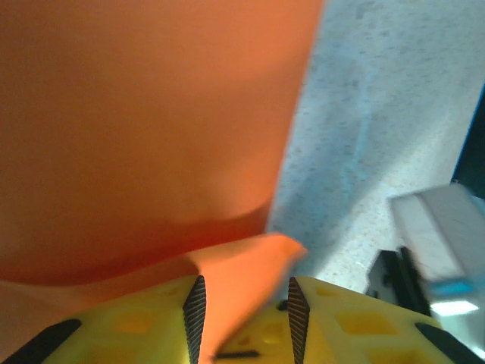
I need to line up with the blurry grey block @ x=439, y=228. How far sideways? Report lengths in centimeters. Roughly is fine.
6 centimeters to the right
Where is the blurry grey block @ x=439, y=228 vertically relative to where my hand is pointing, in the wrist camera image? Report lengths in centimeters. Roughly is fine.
2 centimeters up
